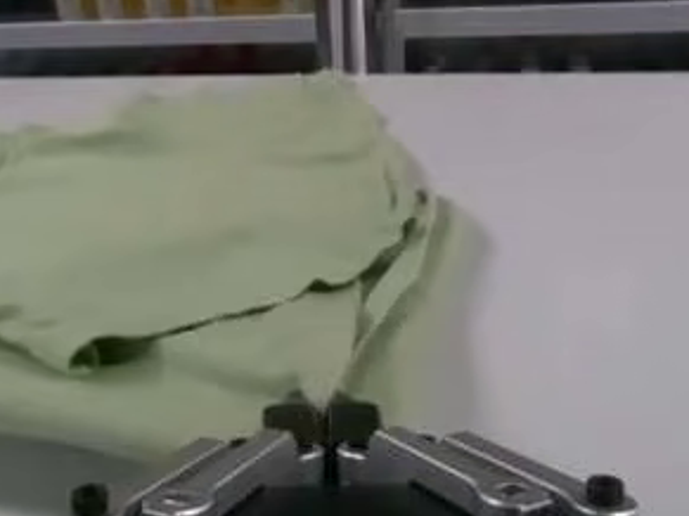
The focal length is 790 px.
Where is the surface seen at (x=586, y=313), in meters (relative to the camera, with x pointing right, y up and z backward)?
(0.101, -0.023, -0.336)

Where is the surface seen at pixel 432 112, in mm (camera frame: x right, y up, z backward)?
(59, 100, -543)

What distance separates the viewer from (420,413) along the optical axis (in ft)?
0.95

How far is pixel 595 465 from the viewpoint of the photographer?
0.27m

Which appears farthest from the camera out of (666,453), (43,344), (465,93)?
(465,93)

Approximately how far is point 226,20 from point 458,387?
94.9cm

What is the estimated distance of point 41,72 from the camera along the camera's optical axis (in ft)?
4.77

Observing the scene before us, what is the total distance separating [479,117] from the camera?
52.9cm

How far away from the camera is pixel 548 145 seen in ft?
1.59

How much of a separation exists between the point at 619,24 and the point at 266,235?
83.4 cm

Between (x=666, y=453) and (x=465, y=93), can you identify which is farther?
(x=465, y=93)

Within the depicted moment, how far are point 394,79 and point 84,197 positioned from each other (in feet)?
0.88

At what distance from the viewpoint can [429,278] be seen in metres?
0.37

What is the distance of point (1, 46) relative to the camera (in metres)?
1.22

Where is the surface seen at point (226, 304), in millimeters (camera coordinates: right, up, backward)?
(-51, -20, -337)

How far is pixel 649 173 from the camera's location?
443 millimetres

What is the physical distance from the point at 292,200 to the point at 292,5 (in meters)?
0.78

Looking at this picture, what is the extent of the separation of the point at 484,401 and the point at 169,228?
7.61 inches

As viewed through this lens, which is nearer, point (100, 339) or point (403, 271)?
point (100, 339)

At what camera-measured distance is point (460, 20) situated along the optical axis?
1085 mm

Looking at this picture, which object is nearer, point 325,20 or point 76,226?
point 76,226

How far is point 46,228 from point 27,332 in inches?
4.59

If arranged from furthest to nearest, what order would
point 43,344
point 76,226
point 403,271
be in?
1. point 76,226
2. point 403,271
3. point 43,344
